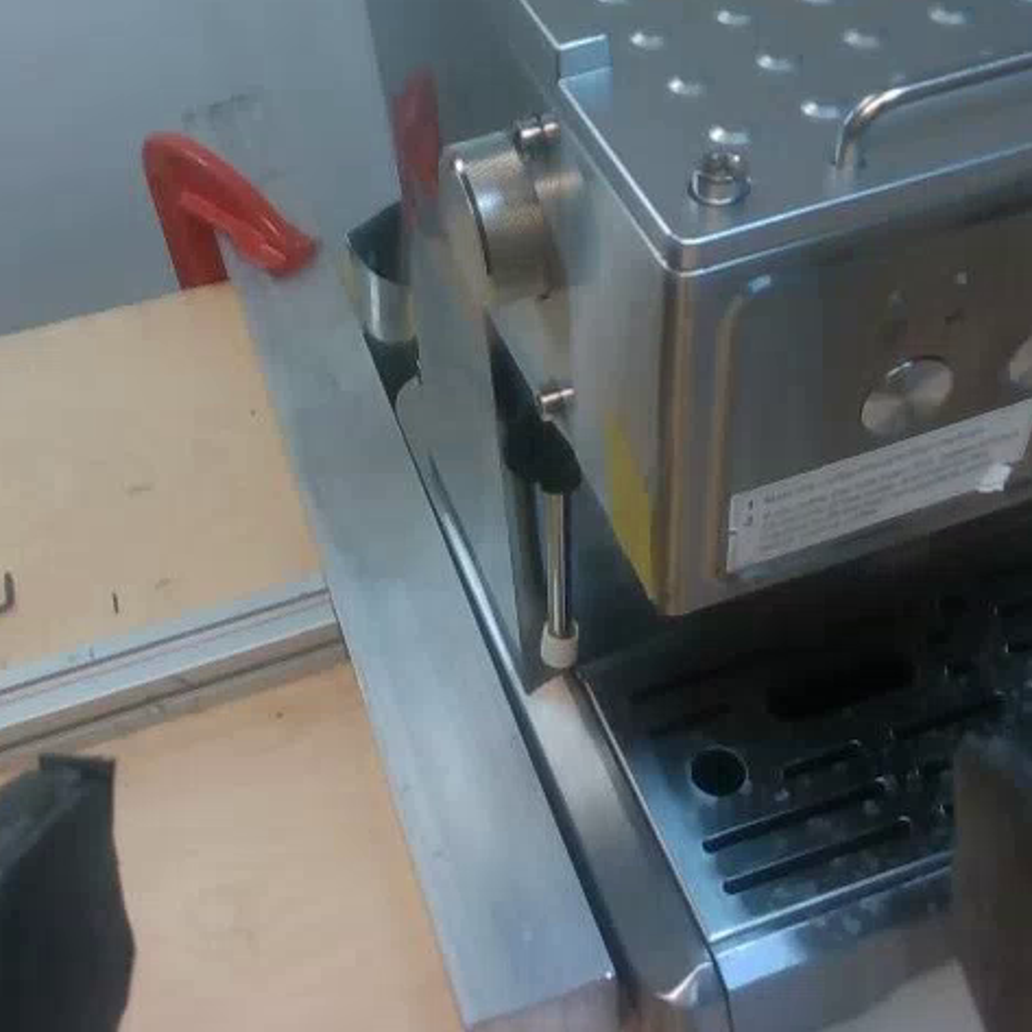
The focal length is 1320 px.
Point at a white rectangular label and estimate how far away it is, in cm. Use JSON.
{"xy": [878, 487], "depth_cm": 27.4}
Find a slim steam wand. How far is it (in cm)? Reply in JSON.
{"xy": [550, 542], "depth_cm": 42.0}
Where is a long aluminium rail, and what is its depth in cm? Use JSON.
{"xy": [62, 694], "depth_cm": 52.7}
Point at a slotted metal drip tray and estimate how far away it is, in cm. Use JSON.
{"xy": [867, 749], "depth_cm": 45.4}
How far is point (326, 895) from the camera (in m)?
0.495
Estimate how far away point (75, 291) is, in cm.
83.1
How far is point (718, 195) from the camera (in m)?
0.217
